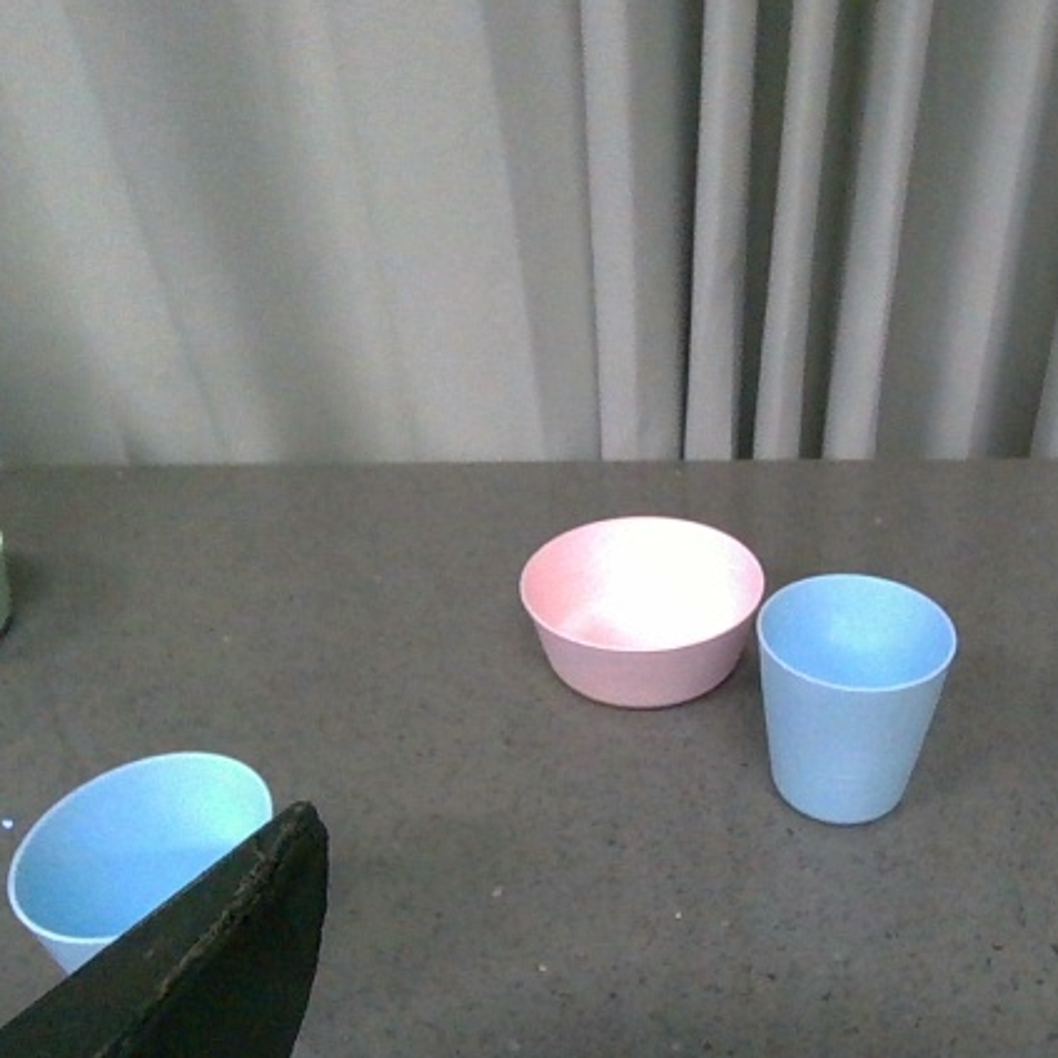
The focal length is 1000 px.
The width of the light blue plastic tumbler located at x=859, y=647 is 7 cm.
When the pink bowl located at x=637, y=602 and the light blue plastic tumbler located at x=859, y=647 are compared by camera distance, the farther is the pink bowl.
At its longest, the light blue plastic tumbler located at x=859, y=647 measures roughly 10 cm.
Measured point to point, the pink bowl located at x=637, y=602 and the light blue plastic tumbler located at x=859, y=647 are 15 cm apart.
